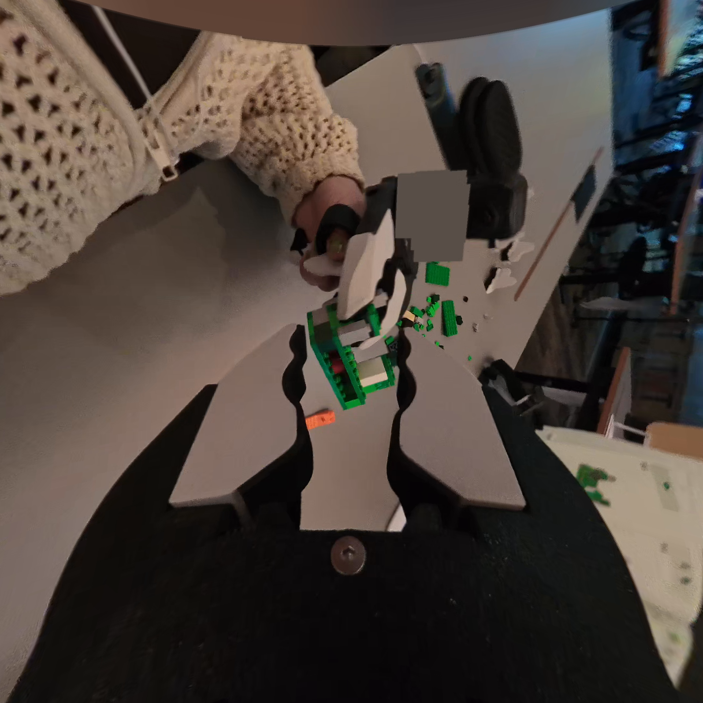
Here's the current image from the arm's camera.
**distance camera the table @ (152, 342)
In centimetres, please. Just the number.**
26.3

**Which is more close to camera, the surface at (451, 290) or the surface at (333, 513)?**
surface at (333, 513)

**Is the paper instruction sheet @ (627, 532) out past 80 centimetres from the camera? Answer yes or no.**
No.

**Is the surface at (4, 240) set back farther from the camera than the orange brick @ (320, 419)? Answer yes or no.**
No.

